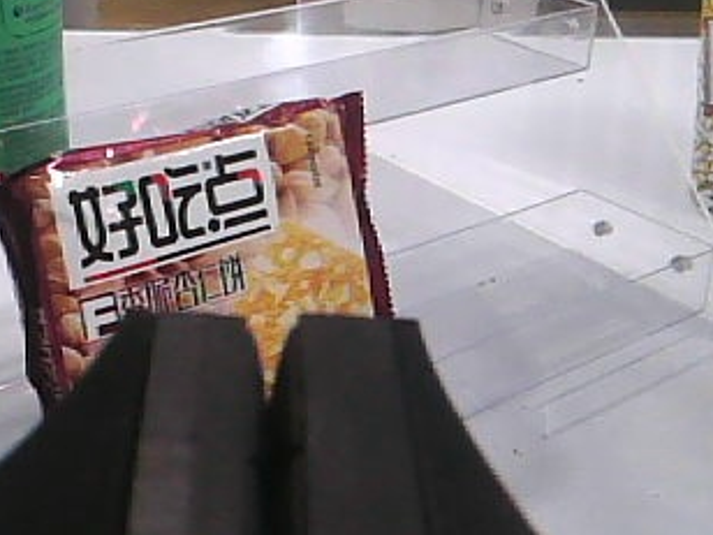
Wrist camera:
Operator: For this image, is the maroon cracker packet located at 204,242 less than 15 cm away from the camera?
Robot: No.
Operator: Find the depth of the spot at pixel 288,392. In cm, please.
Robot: 10.3 cm.
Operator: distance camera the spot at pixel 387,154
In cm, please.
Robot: 70.2 cm.
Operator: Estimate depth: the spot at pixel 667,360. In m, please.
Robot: 0.505 m.
